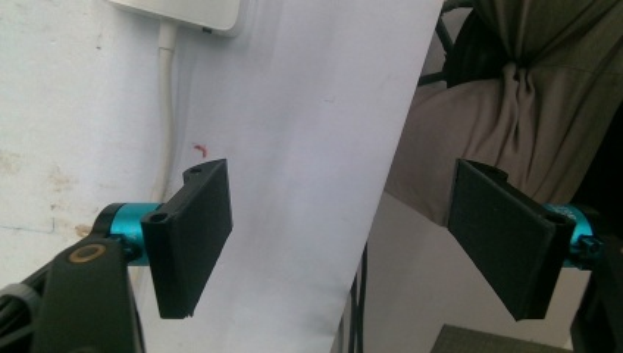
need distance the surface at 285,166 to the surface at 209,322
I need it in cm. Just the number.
15.6
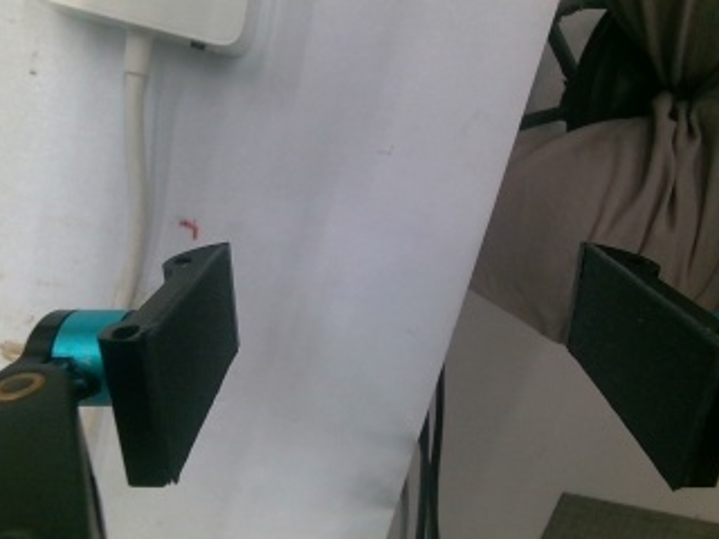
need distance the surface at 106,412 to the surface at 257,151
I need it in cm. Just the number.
16.2
